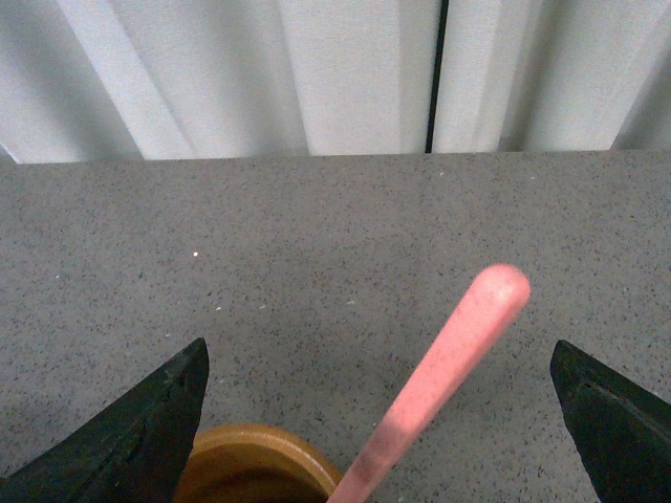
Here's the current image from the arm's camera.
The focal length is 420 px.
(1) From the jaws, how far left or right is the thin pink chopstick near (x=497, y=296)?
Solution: right 0.014 metres
